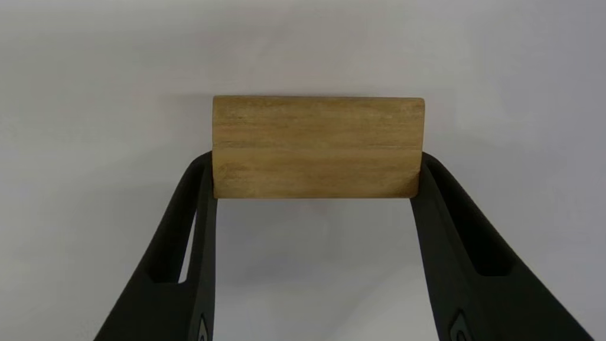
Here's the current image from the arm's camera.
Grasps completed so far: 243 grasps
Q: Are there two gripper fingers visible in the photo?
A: Yes, two gripper fingers are visible.
Q: Out of the point located at (318,147) and point (502,107), which is closer in?
A: I'd say the point located at (318,147).
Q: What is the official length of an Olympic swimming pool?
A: An Olympic swimming pool is officially 50 metres long.
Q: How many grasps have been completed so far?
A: A total of 243 grasps have been completed so far.
Q: Give me the depth of point (487,213).
A: 7.0 inches.
Q: Estimate the true distance between point (101,9) and the point located at (318,147).
A: Somewhere around 3.2 inches.
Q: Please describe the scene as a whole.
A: A rectangular wooden block is positioned between the tips of two black gripper fingers, which extend from the lower corners of the view. The background is a plain, pale grey surface with soft shading.
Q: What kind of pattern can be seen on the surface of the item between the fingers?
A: It shows a wood grain with fine lines running along its length.
